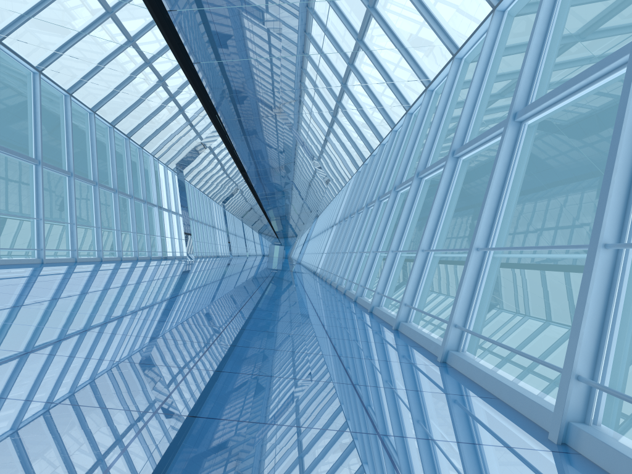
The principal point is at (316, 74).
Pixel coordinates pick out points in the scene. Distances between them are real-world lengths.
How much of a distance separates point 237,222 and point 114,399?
6107cm

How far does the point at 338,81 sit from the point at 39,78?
26.0ft

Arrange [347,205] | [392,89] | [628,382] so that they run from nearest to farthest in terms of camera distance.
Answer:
1. [392,89]
2. [347,205]
3. [628,382]

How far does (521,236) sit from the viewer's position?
28796 mm

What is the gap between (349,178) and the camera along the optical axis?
24917 mm

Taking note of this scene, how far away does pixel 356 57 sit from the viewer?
9179 mm

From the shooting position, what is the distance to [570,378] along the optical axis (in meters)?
2.58

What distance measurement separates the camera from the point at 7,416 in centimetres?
211

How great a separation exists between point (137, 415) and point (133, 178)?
36.3 m

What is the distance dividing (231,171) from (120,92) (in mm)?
9342

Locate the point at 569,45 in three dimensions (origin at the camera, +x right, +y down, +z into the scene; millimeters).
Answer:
(20098, -2231, 41351)

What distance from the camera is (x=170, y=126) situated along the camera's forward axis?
1516cm

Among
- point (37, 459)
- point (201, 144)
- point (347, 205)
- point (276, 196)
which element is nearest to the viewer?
point (37, 459)

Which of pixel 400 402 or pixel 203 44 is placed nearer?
pixel 400 402

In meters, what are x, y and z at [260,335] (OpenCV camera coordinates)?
(-0.51, 2.41, 4.81)

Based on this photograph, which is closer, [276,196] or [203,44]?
[203,44]

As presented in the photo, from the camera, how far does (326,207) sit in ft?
81.1

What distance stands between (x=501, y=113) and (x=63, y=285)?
1183 inches

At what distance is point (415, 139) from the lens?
11.2 metres

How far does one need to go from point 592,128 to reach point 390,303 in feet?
90.5

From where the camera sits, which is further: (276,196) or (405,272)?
(276,196)

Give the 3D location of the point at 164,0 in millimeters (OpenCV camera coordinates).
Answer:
(-1893, -923, 6528)

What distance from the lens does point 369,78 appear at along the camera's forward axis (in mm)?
10461
